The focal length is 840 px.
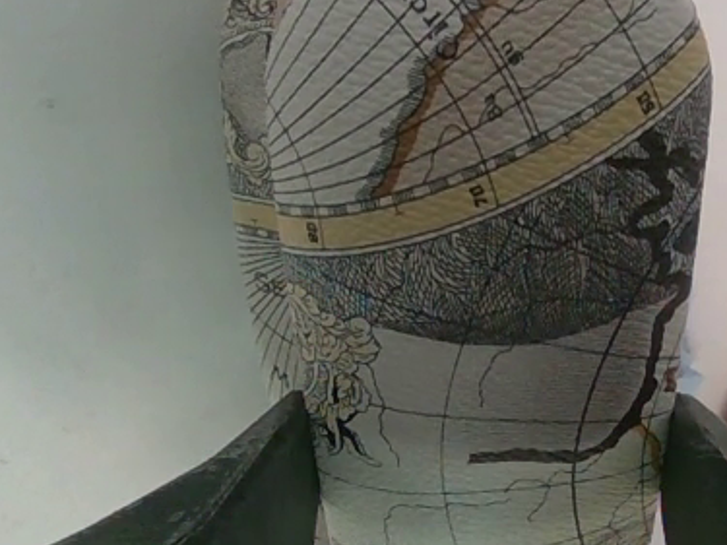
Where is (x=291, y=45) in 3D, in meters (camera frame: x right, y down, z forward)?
(-0.008, -0.028, 0.108)

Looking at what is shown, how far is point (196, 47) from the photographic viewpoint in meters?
0.150

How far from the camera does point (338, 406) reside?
119 mm

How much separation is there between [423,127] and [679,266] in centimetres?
3.9

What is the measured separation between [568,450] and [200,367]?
0.284 feet

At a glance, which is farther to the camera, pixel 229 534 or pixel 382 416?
pixel 382 416

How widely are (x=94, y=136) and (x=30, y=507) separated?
70 mm

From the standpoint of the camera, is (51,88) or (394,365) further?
(51,88)

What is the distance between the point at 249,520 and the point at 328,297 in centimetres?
3.3

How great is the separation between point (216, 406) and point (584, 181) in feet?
0.348

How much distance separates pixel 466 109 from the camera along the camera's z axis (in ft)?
0.326

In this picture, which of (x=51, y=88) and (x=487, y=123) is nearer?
(x=487, y=123)

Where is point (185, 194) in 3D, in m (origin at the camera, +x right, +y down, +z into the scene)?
(-0.031, -0.014, 0.158)

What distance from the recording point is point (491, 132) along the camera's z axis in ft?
0.326

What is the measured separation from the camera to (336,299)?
113mm

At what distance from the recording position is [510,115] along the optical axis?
0.324 feet

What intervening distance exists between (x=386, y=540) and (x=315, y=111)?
0.062 meters

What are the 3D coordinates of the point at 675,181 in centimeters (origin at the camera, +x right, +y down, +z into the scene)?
(4.0, -1.2, 10.2)

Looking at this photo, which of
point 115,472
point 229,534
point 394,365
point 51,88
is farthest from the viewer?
point 115,472

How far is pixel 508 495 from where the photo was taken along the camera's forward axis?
11.6 centimetres

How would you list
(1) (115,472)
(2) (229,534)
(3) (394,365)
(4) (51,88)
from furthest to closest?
(1) (115,472)
(4) (51,88)
(3) (394,365)
(2) (229,534)

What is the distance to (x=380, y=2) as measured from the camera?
101mm

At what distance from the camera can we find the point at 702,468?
98 mm
